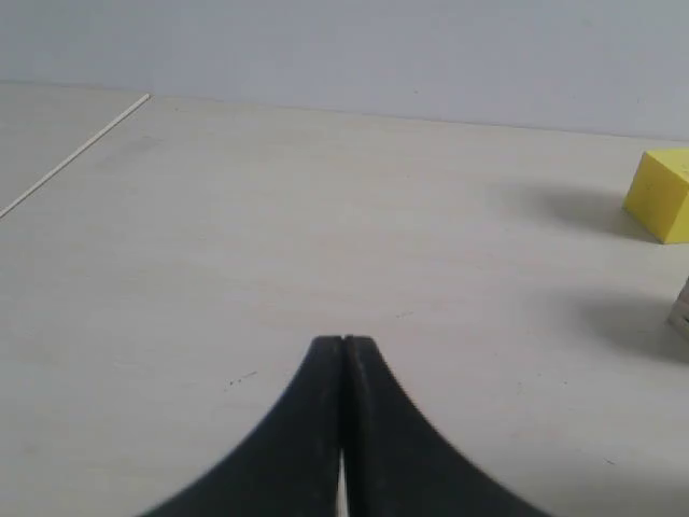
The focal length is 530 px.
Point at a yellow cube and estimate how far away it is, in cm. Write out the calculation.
Location: (663, 193)
Opposite edges: (656, 149), (656, 237)
Size in pixels = 237 - 149 = 88 px
Actual size ≈ 7.7 cm
Depth = focal length · actual size / size in pixels = 530 · 7.7 / 88 = 46.4 cm
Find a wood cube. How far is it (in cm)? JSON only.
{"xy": [680, 307], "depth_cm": 37.3}
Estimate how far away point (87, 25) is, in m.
0.670
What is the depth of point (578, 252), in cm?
44.6
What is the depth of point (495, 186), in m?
0.534
